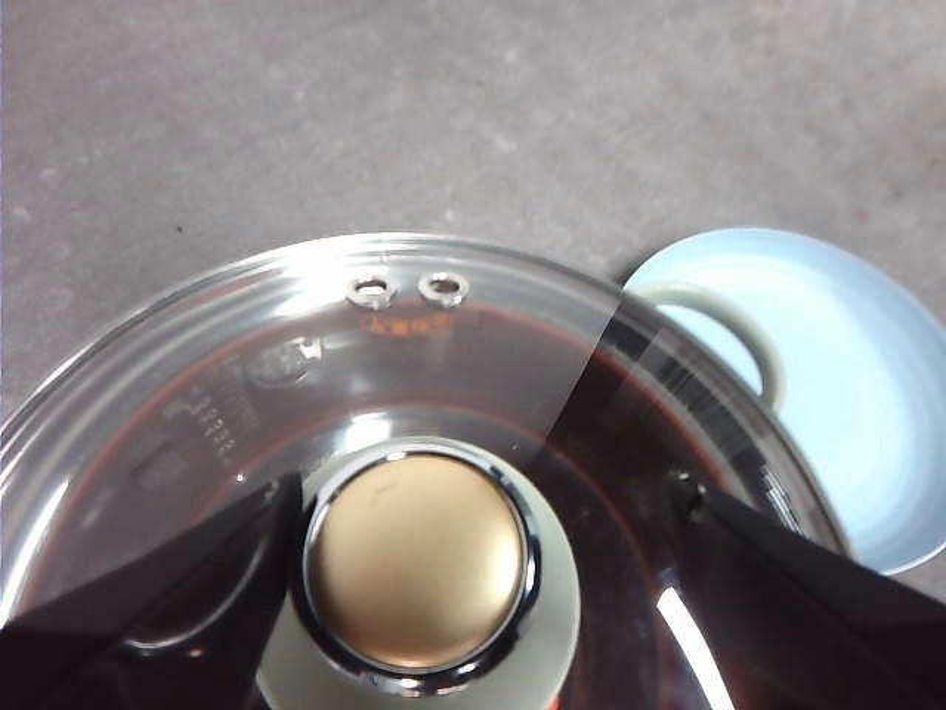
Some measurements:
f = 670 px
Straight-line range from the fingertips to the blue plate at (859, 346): 343 mm.
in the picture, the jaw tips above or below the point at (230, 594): Above.
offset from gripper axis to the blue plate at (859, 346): Right 219 mm, down 61 mm.
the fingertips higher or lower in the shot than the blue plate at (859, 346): Lower.
